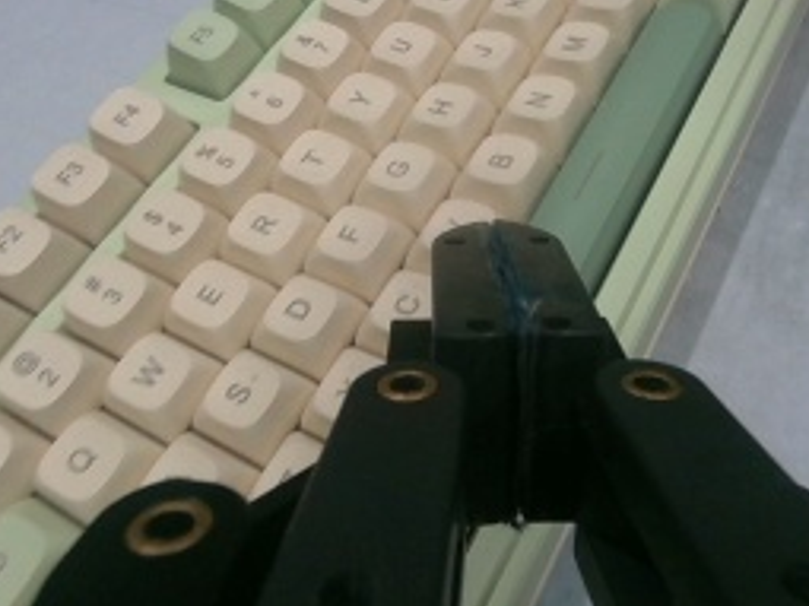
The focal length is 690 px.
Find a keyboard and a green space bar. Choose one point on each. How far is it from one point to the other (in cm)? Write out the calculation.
Keyboard: pixel (258, 185), depth ≈ 14.9 cm
Green space bar: pixel (632, 122), depth ≈ 14.3 cm
Difference across the image ≈ 8.1 cm
Depth difference = 14.9 - 14.3 = 0.6 cm
Total distance = sqrt(difference across the image^2 + depth difference^2) = sqrt(8.1^2 + 0.6^2) = 8.1 cm
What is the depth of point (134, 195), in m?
0.15
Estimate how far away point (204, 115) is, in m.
0.17
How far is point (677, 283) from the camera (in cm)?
14.4
